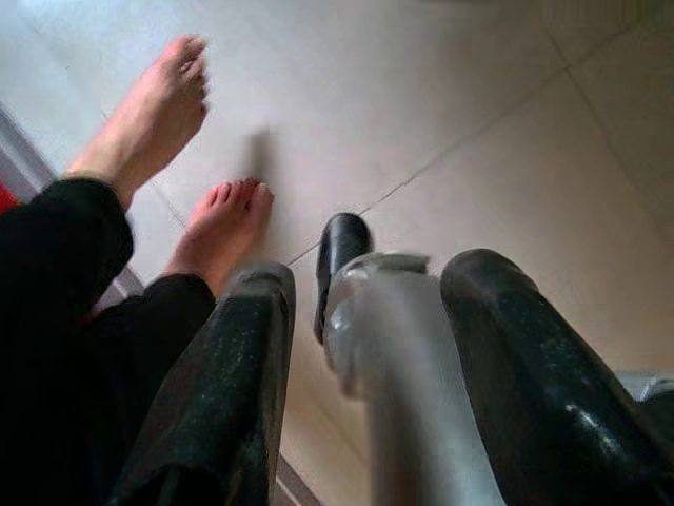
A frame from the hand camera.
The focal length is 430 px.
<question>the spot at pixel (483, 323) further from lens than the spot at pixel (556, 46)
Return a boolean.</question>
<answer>false</answer>
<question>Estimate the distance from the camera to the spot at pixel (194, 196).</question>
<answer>25.0 inches</answer>
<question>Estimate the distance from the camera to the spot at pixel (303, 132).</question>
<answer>24.1 inches</answer>
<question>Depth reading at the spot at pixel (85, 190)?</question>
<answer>14.5 inches</answer>
